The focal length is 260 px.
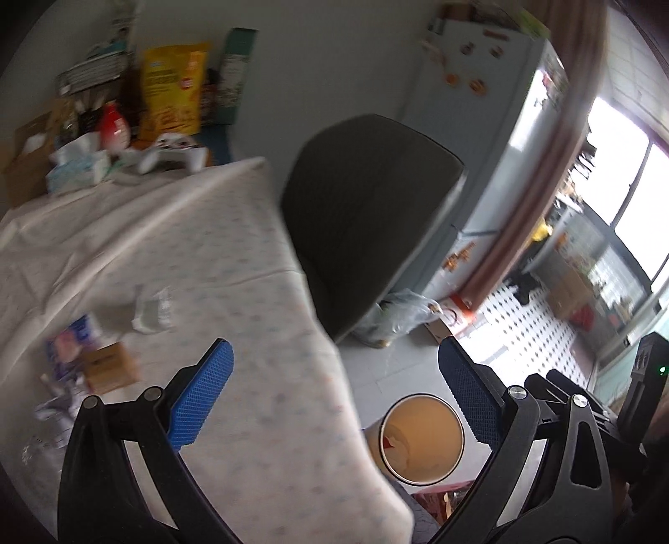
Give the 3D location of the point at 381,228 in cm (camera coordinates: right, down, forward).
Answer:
(9.7, -8.2, 51.9)

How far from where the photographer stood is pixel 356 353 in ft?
3.506

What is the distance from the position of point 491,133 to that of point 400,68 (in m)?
0.485

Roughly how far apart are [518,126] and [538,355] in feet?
5.137

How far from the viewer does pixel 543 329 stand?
1.549m

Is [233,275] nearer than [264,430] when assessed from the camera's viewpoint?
No

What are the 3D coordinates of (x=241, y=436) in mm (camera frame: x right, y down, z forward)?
(-74, 134, 164)

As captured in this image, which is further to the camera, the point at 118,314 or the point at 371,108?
the point at 371,108

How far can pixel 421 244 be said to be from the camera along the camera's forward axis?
16.77 inches

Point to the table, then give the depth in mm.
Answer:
(234, 293), 266 mm

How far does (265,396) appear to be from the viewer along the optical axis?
0.195 meters

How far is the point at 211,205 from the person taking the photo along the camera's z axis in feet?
1.202

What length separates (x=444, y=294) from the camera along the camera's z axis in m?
1.276

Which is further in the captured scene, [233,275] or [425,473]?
[425,473]

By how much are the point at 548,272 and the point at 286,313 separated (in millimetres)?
3013

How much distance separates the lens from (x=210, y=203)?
370 mm

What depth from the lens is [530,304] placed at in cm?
174.6

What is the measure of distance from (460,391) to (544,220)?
1.584 meters
